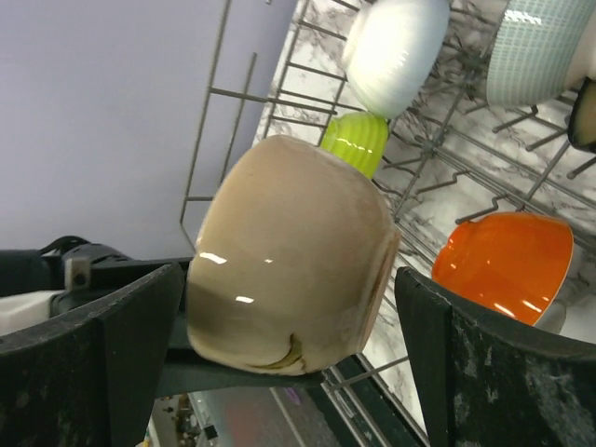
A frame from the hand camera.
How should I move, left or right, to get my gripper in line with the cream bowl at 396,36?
Going by the photo, right.

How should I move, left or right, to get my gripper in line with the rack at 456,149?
Going by the photo, right.

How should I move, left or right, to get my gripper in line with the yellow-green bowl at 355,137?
Going by the photo, right.

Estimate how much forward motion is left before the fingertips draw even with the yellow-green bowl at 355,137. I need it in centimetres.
About 22.5 cm.

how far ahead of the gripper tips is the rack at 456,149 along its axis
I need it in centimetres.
Roughly 23.8 cm ahead of the tips.

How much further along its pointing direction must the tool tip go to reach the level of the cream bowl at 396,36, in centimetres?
It's 23.7 cm.

